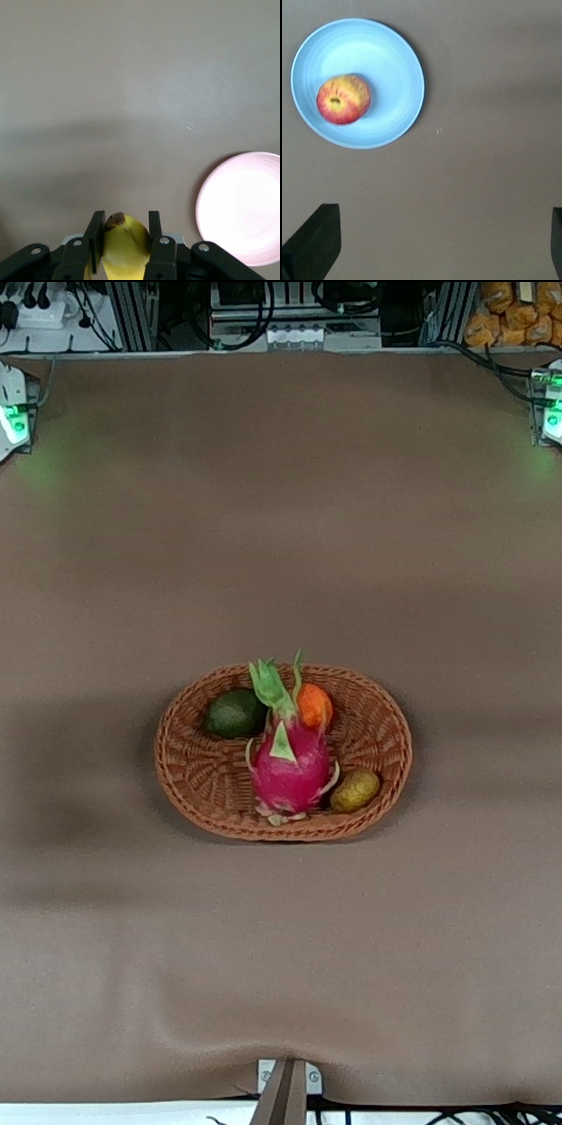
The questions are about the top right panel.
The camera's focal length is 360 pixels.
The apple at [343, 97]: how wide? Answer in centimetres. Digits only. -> 7.5
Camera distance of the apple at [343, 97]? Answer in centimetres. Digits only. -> 49.8
